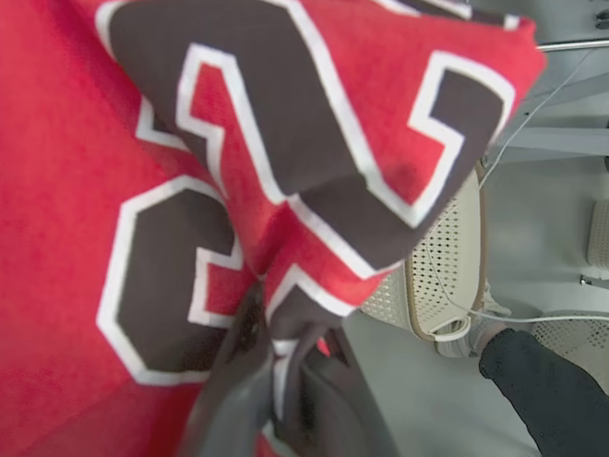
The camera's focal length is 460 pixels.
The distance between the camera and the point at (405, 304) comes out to 75 centimetres.
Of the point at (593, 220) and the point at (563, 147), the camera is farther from the point at (593, 220).
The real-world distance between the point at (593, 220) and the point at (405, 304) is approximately 136 centimetres.
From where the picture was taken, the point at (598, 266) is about 175 centimetres away.
